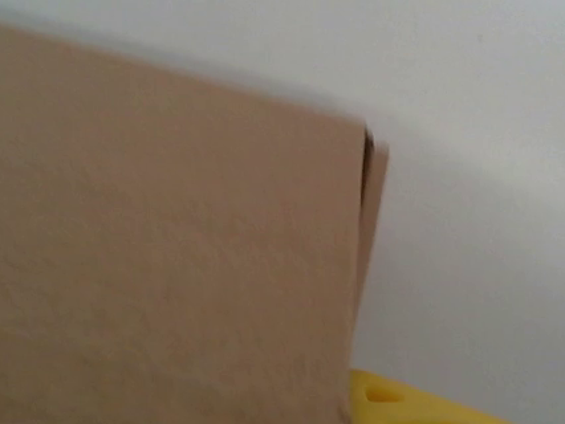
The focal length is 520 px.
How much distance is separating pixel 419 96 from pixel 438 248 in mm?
56

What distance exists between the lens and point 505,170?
0.573 feet

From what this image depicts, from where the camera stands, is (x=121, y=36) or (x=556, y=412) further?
(x=121, y=36)

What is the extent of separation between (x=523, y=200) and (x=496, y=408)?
0.224 feet

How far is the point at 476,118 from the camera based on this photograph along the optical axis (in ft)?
0.592

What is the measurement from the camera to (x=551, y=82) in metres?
0.187

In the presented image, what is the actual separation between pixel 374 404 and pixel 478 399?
9.0cm

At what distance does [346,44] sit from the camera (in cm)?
18.7

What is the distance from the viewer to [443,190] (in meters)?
0.171

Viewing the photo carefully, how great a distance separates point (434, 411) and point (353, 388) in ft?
0.041

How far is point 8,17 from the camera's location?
0.600ft

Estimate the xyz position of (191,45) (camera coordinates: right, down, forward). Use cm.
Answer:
(-3.2, -5.9, 18.3)

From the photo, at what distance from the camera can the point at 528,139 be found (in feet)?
0.586

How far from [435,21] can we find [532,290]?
105mm

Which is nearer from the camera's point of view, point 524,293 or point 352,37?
point 524,293

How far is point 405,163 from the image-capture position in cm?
17.3

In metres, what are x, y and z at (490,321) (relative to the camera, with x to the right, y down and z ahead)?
(0.065, 0.034, 0.158)

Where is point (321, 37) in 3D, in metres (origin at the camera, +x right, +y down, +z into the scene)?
(0.014, -0.064, 0.187)

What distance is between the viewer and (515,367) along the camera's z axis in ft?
0.506

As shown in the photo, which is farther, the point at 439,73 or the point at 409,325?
the point at 439,73

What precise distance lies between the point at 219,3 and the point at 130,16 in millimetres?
32
